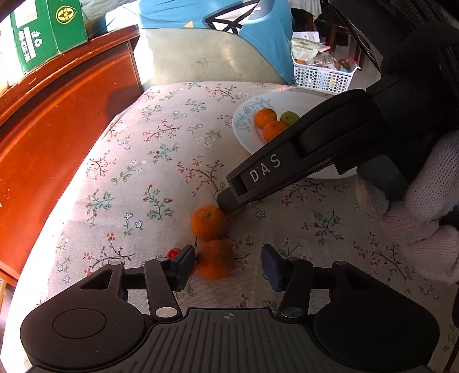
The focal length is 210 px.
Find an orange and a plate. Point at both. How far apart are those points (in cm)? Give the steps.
Orange: at (215, 259), depth ≈ 15.8 cm
Plate: at (298, 102), depth ≈ 32.2 cm
Difference across the image ≈ 24.2 cm
Depth difference = 32.2 - 15.8 = 16.4 cm
Distance = √(difference across the image² + depth difference²) = √(24.2² + 16.4²) = 29.2 cm
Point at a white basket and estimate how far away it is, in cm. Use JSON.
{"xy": [322, 79], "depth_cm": 105.0}
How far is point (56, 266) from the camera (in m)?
0.17
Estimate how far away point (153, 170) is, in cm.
25.5
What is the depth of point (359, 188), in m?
0.11
